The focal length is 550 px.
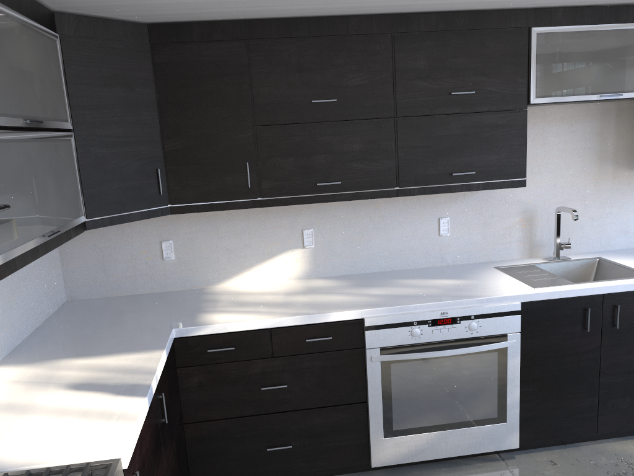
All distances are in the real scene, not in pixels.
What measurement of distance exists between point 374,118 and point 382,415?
150 cm

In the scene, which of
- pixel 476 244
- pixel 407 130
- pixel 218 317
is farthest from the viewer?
pixel 476 244

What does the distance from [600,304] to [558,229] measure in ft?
2.09

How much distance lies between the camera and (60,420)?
68.5 inches

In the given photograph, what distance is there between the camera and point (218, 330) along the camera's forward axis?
2556 millimetres

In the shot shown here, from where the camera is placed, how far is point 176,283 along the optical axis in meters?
3.17

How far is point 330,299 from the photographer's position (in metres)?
2.82

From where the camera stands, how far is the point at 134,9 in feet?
7.62

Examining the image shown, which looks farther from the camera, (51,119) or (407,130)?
(407,130)

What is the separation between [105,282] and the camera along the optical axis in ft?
10.2

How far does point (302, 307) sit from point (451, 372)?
806mm

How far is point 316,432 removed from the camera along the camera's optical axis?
272 cm

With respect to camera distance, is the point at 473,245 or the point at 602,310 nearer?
the point at 602,310

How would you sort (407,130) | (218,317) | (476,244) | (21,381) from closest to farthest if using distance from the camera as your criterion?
(21,381) → (218,317) → (407,130) → (476,244)

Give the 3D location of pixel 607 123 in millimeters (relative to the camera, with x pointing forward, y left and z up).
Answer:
(3308, -1748, 739)

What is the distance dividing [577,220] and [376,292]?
4.78 ft

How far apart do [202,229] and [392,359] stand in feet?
4.24

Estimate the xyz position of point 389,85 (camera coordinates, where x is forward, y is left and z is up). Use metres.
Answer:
(2.77, -0.37, 0.81)

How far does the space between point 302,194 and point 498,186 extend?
106 cm

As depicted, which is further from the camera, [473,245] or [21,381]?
[473,245]

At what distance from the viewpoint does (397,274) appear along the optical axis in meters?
3.21

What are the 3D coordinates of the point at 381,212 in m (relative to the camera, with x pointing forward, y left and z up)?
(3.24, -0.38, 0.20)

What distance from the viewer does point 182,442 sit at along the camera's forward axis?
2580 millimetres
